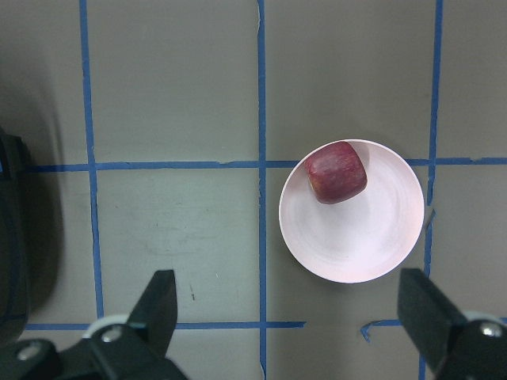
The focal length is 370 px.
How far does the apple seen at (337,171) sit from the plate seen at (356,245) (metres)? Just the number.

0.14

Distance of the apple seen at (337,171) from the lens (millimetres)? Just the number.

445

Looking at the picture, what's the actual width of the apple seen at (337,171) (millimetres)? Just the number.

68

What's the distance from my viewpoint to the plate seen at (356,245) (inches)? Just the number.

21

